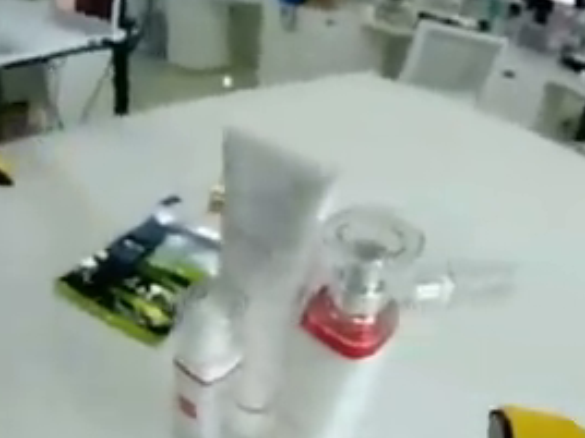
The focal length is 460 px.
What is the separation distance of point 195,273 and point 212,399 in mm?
194

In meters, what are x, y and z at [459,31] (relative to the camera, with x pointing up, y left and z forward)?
(0.735, -0.696, 1.672)

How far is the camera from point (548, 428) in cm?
8.7

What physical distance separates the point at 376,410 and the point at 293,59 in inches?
114.21

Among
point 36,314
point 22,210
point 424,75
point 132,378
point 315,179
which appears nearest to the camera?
point 315,179

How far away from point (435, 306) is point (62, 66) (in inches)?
76.71

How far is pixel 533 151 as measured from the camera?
0.866m

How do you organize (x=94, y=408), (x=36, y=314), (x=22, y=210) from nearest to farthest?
(x=94, y=408) < (x=36, y=314) < (x=22, y=210)

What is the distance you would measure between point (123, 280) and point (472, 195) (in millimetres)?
494

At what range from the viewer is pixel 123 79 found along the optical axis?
0.923m

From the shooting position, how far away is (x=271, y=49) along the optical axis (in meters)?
3.045

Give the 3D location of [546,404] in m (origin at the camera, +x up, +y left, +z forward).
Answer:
(-0.152, -0.215, 0.319)

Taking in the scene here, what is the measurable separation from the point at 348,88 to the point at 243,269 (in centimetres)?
91.9

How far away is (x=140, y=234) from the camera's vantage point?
443 millimetres

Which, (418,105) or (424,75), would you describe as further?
(424,75)

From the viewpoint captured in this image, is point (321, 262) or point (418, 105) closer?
point (321, 262)

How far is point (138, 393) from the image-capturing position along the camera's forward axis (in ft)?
0.938

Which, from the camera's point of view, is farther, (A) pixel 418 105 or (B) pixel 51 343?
(A) pixel 418 105

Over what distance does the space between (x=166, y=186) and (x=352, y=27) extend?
7.885 feet

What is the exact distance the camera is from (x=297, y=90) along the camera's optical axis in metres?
0.987

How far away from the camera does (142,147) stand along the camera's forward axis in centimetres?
63.4

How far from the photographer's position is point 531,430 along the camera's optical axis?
8.8cm

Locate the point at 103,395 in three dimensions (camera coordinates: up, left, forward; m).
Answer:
(-0.122, 0.124, 0.278)
